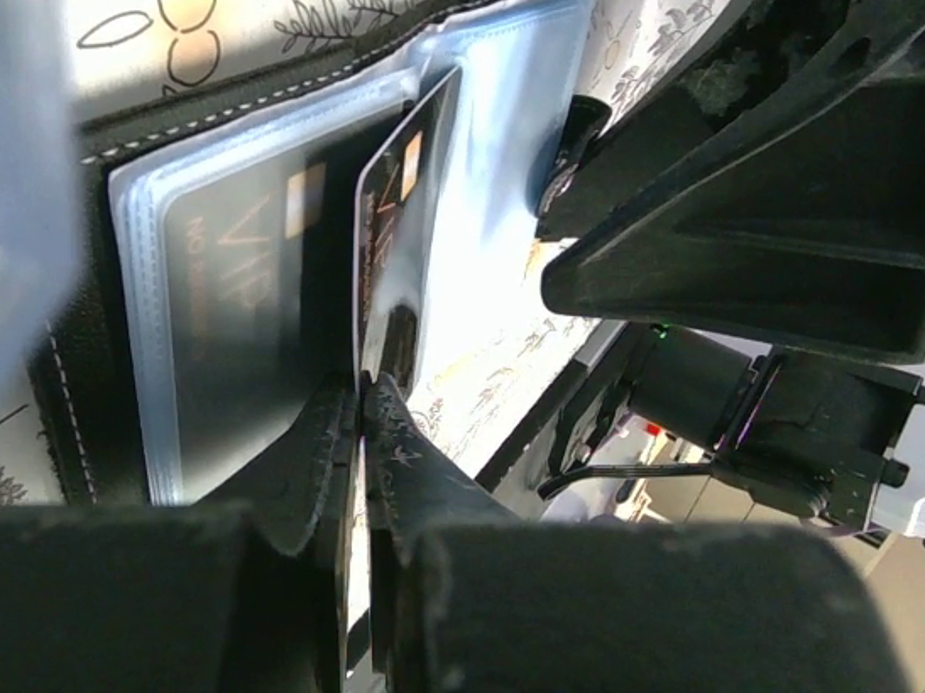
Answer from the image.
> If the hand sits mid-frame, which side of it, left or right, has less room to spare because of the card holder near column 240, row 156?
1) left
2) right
1
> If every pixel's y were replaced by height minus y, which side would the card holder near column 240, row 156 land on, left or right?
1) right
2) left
2
